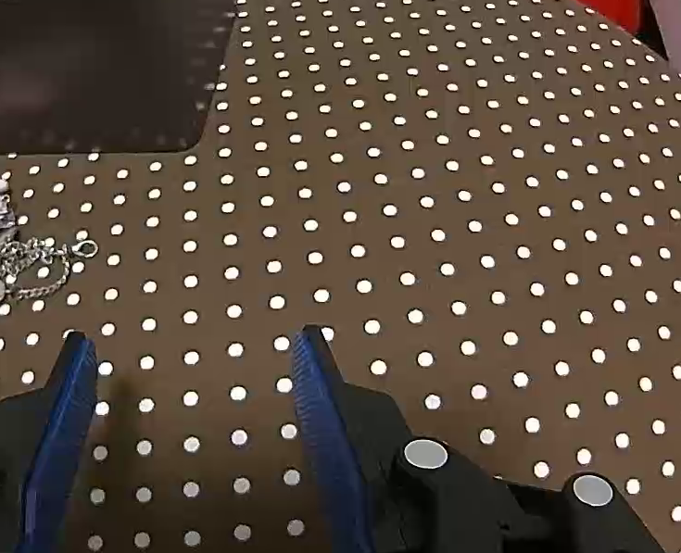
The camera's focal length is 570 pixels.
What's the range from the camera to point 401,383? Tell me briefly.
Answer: I'd estimate 141 mm.
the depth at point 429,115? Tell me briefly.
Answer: Its depth is about 191 mm.
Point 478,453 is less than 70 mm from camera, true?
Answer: no
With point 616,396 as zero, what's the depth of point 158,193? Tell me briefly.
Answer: Something like 40 mm.
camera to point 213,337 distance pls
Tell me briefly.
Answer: It's about 148 mm away.
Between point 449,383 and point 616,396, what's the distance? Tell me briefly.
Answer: approx 46 mm
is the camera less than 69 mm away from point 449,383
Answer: no
